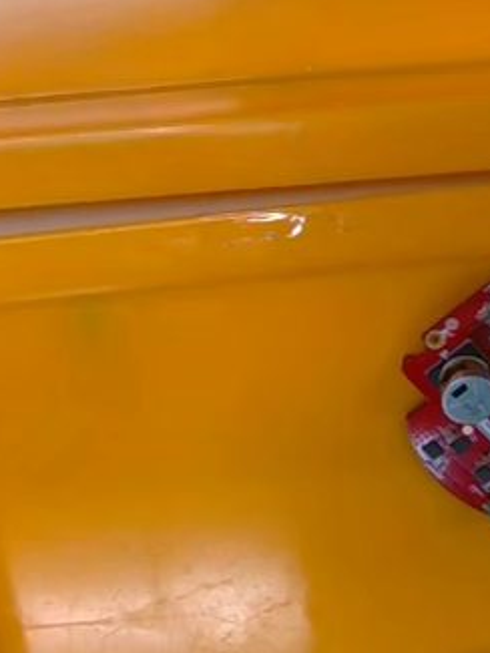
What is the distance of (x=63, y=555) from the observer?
0.902 feet

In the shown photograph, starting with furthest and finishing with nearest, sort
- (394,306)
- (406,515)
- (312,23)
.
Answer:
(406,515)
(394,306)
(312,23)

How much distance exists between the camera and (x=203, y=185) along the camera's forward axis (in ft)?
0.555

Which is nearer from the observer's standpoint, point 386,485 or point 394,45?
point 394,45

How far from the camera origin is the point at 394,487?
260 mm

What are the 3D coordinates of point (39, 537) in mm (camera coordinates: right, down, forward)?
(-71, 73, 273)

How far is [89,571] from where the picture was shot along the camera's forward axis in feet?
0.908

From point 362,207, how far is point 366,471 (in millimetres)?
117

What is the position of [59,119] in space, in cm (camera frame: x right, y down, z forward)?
(-5.0, -5.5, 22.2)

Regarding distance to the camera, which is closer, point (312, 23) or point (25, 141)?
point (25, 141)

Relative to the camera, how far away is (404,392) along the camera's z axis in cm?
25.0

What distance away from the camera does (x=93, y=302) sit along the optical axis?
24.7 cm

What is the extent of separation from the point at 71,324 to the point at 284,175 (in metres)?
0.107

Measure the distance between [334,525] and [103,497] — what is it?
0.079 metres

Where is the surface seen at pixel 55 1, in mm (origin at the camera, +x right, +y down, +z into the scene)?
(-50, -86, 221)

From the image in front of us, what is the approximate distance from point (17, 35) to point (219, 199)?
0.299 feet

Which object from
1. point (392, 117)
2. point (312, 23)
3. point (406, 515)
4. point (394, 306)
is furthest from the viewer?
point (406, 515)

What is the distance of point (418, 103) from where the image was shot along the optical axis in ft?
0.533

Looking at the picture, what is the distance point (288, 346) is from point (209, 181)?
8.9cm

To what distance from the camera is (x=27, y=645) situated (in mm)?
288

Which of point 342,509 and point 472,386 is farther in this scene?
point 342,509

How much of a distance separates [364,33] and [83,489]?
0.547 ft

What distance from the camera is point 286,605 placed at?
0.278 m
